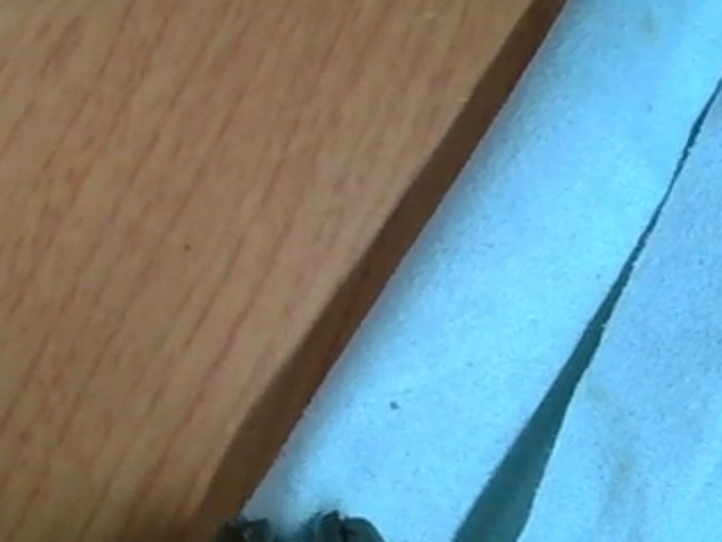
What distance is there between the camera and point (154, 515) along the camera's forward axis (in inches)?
3.77

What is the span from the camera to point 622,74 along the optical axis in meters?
0.11

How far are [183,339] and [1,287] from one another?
20 mm

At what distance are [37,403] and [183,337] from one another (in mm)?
17

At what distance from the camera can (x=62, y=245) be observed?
0.10 m

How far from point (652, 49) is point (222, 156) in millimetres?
54

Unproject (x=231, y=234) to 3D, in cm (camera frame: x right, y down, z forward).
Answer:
(-1.5, -0.4, 10.0)

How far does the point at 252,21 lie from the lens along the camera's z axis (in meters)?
0.10

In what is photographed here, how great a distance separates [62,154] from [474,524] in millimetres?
62

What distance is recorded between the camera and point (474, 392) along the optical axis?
103 mm

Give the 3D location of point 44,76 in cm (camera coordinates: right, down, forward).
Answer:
(-3.5, -2.2, 9.6)

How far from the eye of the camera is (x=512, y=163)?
0.10 meters

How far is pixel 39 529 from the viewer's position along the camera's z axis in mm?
92

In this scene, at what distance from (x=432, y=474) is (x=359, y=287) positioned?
0.02 metres

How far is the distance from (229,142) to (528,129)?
0.114 ft

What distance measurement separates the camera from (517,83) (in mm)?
110

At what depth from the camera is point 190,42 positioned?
0.330 feet

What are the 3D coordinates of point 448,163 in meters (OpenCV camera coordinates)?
(0.010, -0.013, 0.108)
